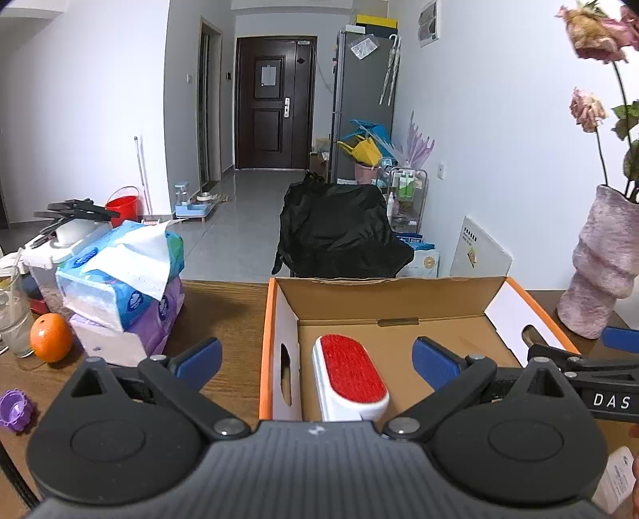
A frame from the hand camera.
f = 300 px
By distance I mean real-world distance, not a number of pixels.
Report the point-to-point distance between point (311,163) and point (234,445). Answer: 417 cm
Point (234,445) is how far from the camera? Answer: 5 cm
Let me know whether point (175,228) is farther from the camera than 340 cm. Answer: nope
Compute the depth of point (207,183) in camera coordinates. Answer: 343 cm
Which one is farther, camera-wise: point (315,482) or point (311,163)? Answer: point (311,163)
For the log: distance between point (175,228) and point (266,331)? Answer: 239 cm
